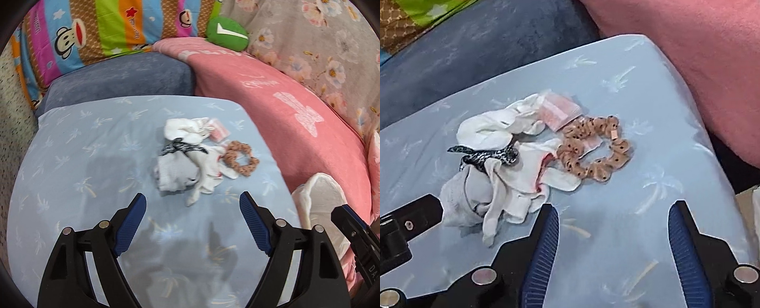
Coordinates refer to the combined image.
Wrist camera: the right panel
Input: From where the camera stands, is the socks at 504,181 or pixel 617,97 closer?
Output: The socks at 504,181.
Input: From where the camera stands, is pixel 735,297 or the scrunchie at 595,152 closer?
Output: Pixel 735,297.
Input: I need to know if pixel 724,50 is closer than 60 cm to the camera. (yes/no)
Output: Yes.
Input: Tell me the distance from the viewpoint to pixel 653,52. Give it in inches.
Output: 16.7 in.
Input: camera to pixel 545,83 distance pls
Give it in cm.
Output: 45.9 cm.
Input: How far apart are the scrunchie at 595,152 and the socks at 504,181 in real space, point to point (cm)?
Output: 9.6 cm.
